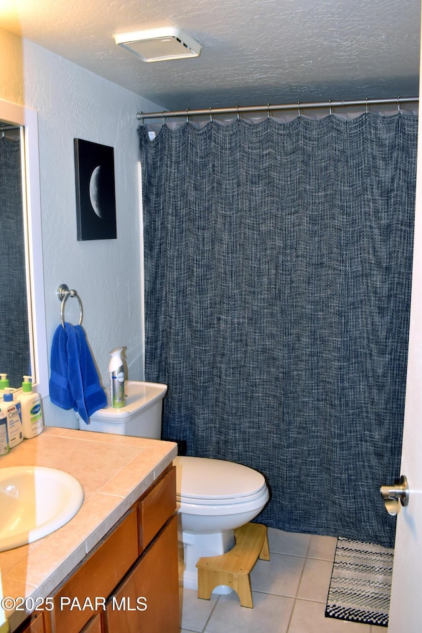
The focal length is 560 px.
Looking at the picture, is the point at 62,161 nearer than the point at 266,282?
Yes

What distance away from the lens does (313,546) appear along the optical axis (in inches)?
104

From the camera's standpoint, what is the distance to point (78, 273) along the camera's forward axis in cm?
226

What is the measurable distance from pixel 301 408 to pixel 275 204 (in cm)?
95

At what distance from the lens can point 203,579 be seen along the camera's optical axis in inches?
90.0

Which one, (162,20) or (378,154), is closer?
(162,20)

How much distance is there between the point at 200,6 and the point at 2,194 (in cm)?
82

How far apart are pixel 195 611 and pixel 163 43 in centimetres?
210

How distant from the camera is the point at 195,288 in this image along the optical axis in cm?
270

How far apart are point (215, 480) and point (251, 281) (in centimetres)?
91

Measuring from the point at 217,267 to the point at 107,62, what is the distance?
3.27 feet

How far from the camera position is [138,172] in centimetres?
273

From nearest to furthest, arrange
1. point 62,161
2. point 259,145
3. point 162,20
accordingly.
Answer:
point 162,20
point 62,161
point 259,145

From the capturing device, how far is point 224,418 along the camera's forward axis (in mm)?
2740

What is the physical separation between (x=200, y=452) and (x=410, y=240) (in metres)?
1.41

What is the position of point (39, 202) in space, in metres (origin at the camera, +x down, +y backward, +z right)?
(-0.40, -1.97, -0.60)

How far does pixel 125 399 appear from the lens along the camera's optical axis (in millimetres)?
2338

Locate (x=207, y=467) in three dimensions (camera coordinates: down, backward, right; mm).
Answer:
(634, -2375, -15)

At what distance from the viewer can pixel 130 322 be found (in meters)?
2.72

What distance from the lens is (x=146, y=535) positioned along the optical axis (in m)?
1.58

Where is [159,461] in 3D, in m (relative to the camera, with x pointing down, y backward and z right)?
(0.43, -1.66, -0.15)

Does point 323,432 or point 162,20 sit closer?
point 162,20

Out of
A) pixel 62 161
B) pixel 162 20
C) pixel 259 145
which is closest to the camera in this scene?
pixel 162 20
